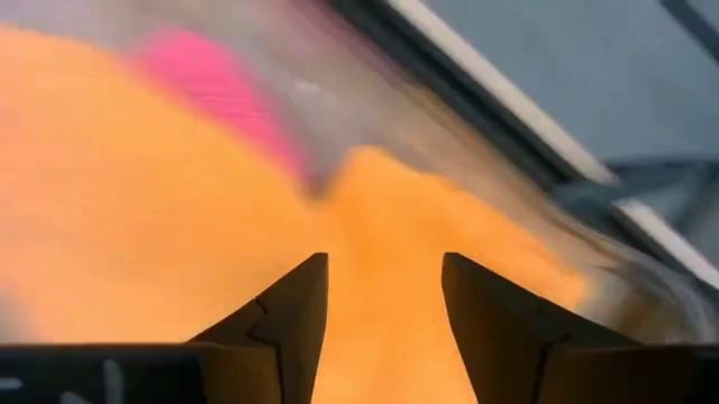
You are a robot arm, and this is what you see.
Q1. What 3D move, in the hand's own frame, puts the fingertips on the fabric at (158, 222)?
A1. left by 118mm, then down by 23mm, then forward by 86mm

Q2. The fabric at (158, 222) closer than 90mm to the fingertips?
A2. no

